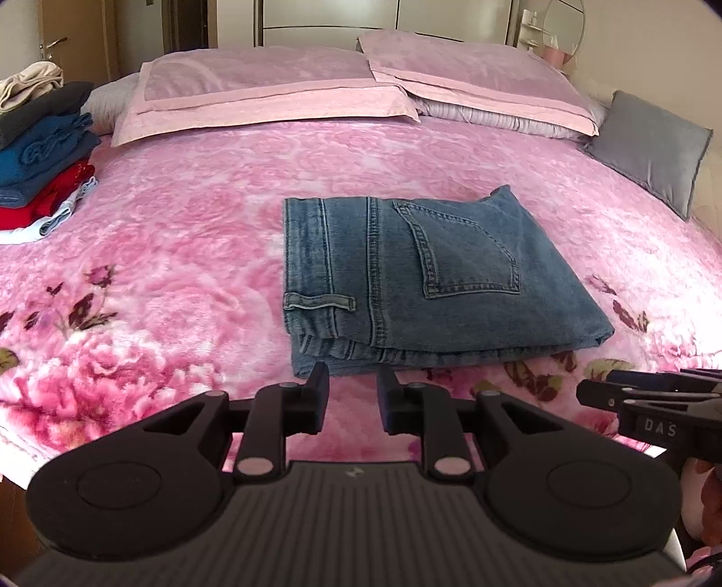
Pixel (x=571, y=65) is farther from the camera than pixel (x=280, y=95) by 63.5 centimetres.
Out of pixel (x=163, y=461) and pixel (x=288, y=257), the one further from the camera is pixel (x=288, y=257).
The depth at pixel (x=244, y=391) is 24.9 centimetres.
Between pixel (x=136, y=459) and pixel (x=258, y=199), the one that comes first in depth is pixel (x=136, y=459).
A straight line from pixel (x=258, y=199) to pixel (x=571, y=65) would be 199.7 centimetres long.
The distance from pixel (x=244, y=391) to pixel (x=288, y=257) is 11.6 centimetres.
